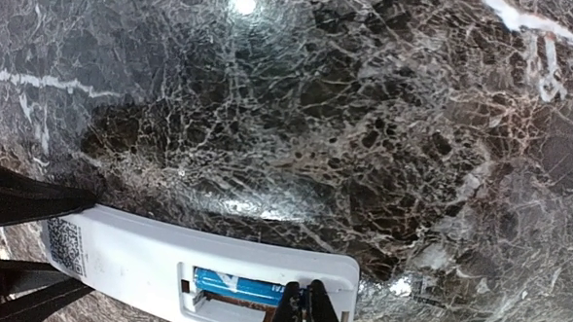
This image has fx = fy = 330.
Tell me whether the QR code is left or right of the end effector.
left
Quick one: depth of the QR code? [cm] Digits only.
11.8
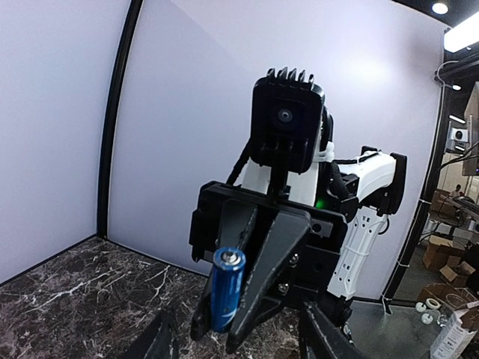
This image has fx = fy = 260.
Quick one: depth of the small blue cylindrical battery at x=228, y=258? [cm] Digits only.
7.8
